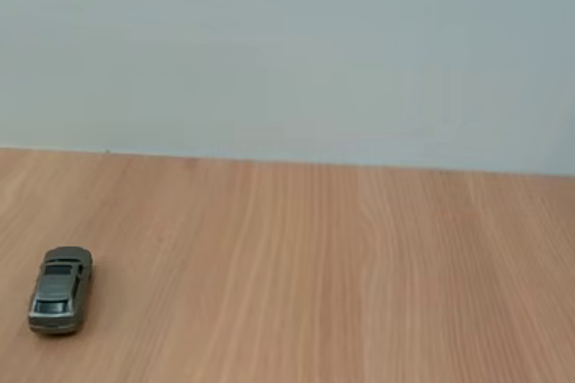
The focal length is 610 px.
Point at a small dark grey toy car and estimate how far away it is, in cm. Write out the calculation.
Location: (66, 270)
Opposite edges: (36, 286), (87, 295)
Apparent size = √((87 - 36)² + (295 - 286)²) = 52 px
Actual size ≈ 2.6 cm
Depth = focal length · actual size / apparent size = 610 · 2.6 / 52 = 30.5 cm
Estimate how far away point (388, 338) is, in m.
0.325
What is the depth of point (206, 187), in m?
0.456
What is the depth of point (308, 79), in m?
0.453
